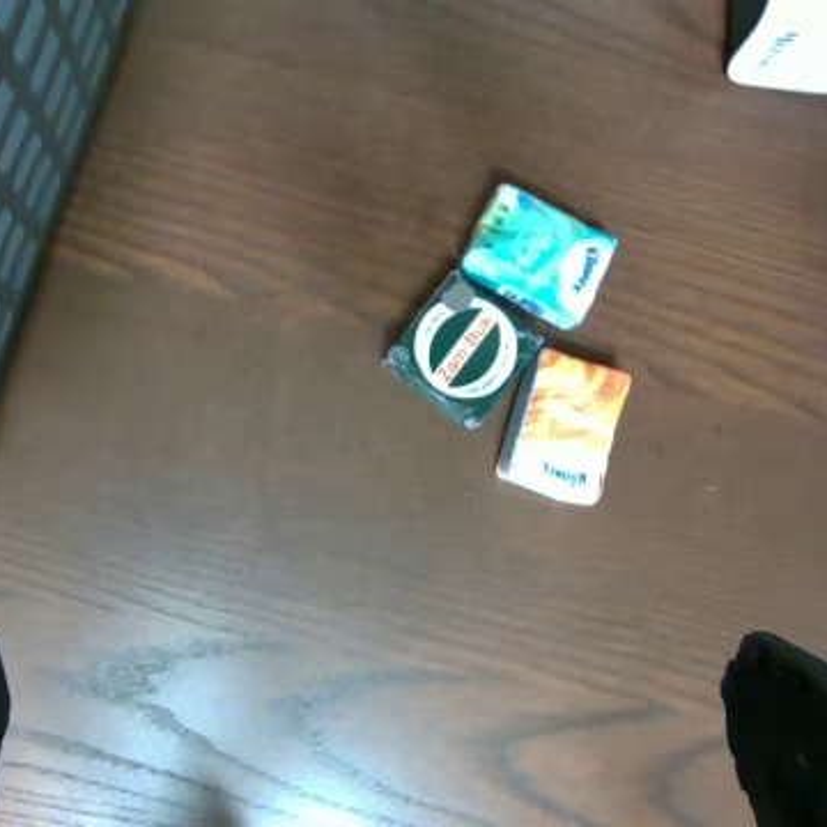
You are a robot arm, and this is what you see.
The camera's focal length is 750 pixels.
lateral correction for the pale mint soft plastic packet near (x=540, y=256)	Right by 9.8 cm.
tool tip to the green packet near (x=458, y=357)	31.7 cm.
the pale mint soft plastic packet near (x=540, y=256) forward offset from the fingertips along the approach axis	32.7 cm.
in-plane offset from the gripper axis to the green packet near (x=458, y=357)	Right by 5.3 cm / down by 7.7 cm.
